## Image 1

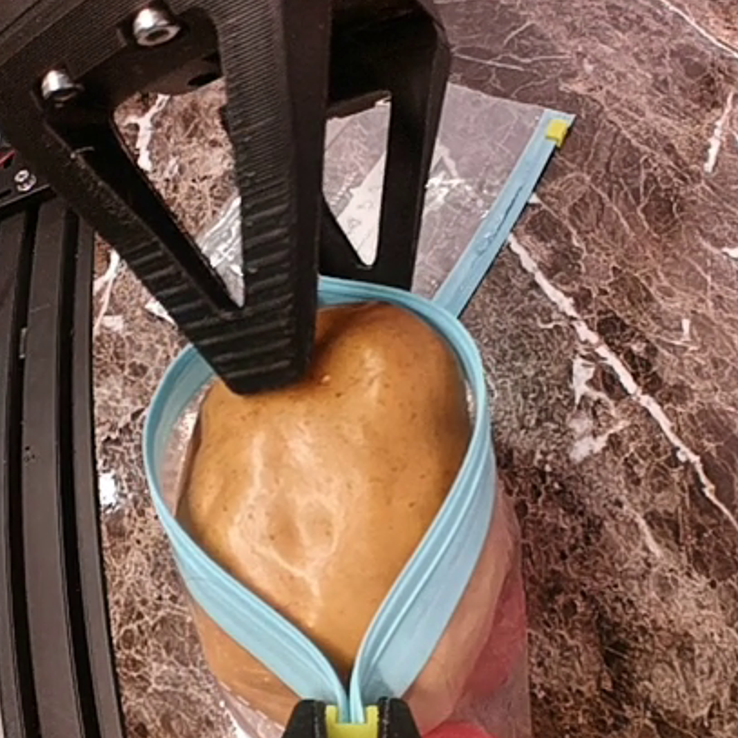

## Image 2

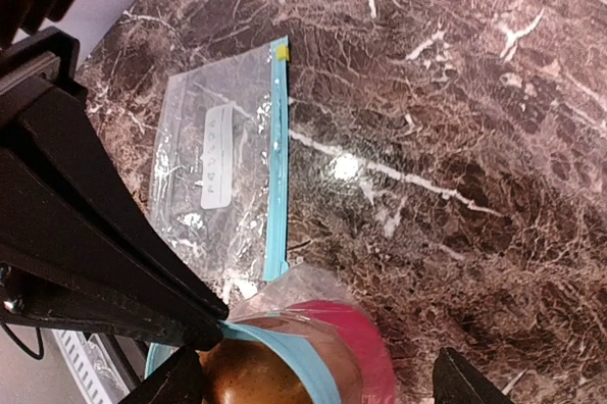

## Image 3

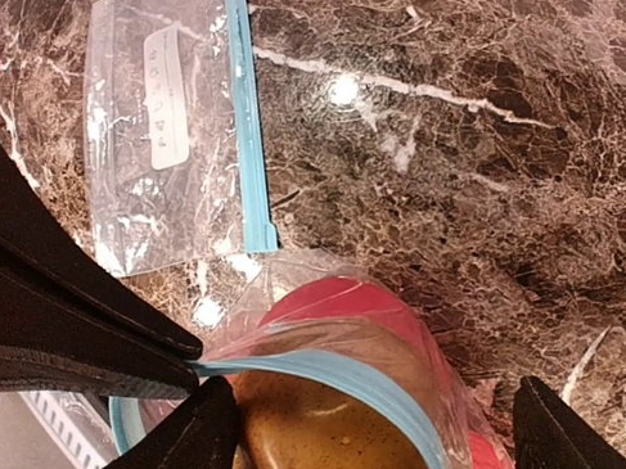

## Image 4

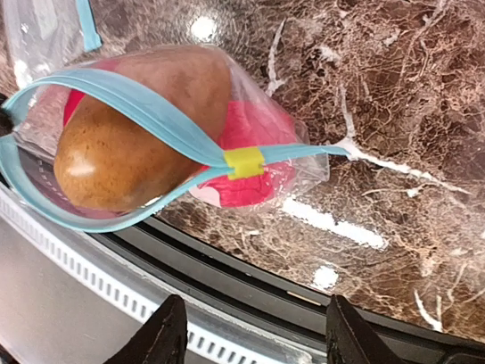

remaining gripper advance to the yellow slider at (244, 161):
4 cm
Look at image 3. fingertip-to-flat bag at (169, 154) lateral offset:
12 cm to the left
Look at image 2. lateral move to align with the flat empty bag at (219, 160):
8 cm to the left
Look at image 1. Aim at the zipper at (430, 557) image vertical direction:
up
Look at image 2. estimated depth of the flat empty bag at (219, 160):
27 cm
